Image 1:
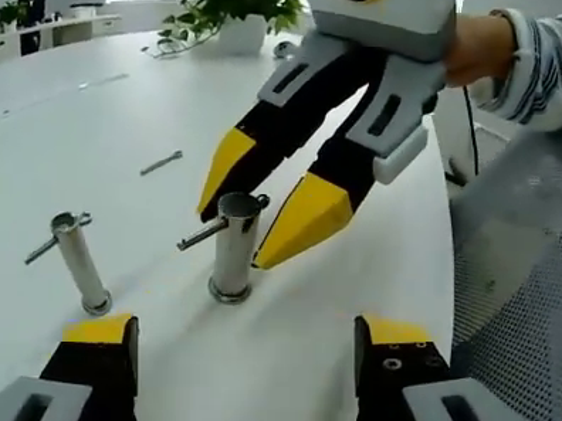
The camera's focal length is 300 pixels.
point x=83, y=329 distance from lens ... 7.8 cm
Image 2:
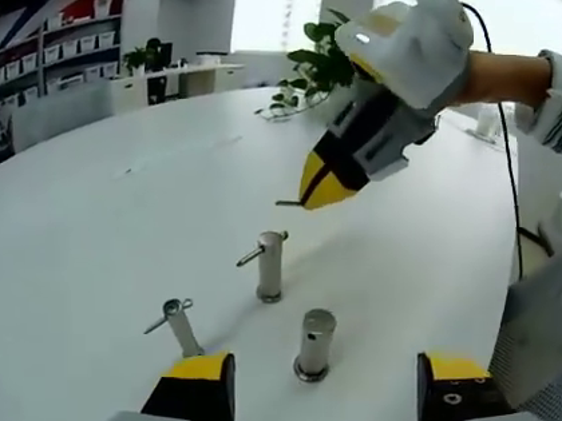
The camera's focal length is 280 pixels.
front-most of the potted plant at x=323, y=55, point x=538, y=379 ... point x=538, y=379
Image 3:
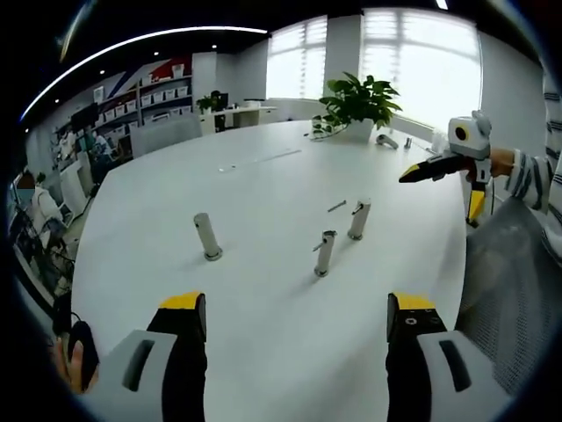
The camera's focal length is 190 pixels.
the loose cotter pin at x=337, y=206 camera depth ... 34.7 cm
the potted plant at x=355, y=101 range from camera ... 70.6 cm
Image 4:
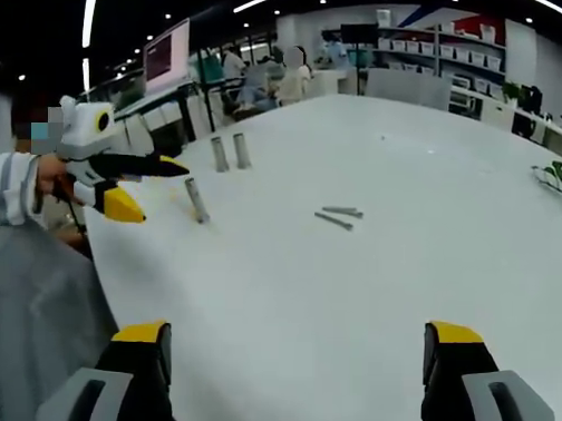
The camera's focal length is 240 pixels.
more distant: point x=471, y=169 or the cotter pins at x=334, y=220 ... point x=471, y=169
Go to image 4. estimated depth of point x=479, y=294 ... 15.9 cm
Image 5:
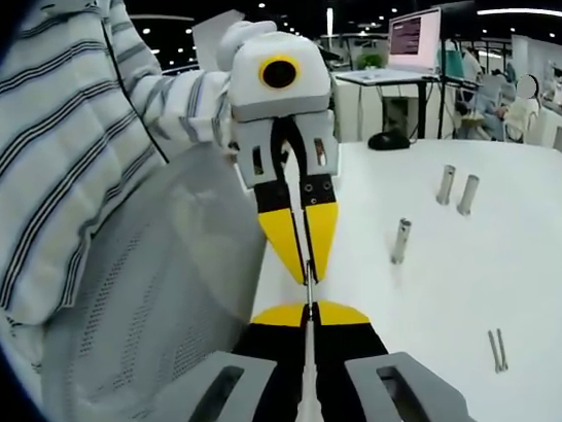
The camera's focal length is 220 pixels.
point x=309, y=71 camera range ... 12.4 cm
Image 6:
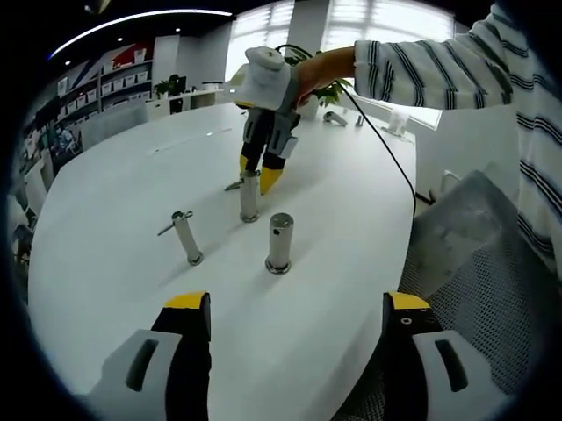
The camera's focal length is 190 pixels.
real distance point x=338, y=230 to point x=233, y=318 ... 17.2 cm
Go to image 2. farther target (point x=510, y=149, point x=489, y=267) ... point x=510, y=149
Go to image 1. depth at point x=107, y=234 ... 18.3 cm
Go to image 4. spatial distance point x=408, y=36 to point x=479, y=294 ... 526.3 cm
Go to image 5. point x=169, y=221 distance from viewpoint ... 22.5 cm
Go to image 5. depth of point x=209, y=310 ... 22.8 cm
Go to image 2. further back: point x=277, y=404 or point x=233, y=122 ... point x=233, y=122
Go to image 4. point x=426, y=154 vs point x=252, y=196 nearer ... point x=252, y=196
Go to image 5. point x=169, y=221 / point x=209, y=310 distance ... 11.1 cm
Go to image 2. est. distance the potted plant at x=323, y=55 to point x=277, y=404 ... 84.0 cm
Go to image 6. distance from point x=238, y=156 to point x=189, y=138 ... 22.9 cm
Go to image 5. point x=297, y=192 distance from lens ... 39.6 cm
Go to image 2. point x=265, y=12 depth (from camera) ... 304.3 cm
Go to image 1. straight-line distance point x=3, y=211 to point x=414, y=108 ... 29.1 cm
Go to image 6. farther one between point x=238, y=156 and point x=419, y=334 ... point x=238, y=156
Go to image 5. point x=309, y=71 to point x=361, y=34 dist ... 580.2 cm
